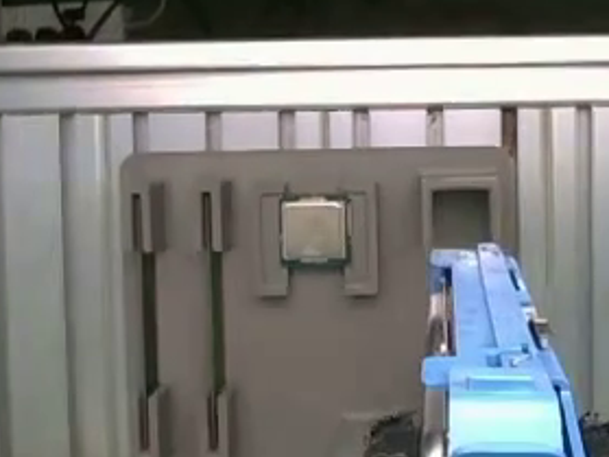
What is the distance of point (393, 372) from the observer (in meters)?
0.470

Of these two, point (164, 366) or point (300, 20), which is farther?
point (300, 20)

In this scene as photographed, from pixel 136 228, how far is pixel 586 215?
0.774 ft

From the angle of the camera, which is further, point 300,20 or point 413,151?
point 300,20

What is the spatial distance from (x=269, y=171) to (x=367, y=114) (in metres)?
0.060

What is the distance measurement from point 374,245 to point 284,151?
0.225ft

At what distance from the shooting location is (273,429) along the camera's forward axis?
484 millimetres

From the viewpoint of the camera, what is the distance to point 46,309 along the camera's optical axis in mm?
500

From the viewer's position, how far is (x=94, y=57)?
1.558ft

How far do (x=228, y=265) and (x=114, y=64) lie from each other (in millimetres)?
124

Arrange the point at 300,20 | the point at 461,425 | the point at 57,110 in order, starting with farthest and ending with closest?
the point at 300,20, the point at 57,110, the point at 461,425

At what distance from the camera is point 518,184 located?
455 mm

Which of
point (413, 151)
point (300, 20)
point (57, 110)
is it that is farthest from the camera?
point (300, 20)

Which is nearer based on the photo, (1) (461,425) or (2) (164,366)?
(1) (461,425)

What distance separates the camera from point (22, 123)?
1.597ft

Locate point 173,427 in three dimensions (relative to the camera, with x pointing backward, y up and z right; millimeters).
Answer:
(-486, -103, -67)

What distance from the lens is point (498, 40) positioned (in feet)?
1.457

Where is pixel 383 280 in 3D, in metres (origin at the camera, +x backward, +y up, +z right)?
(-0.463, -0.027, 0.042)

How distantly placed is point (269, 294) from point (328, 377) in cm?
5.6

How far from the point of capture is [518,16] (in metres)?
1.236

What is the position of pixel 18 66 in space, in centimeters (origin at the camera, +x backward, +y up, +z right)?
(-48.2, 8.8, -15.3)

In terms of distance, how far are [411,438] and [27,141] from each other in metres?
0.386

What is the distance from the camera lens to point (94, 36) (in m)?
1.331
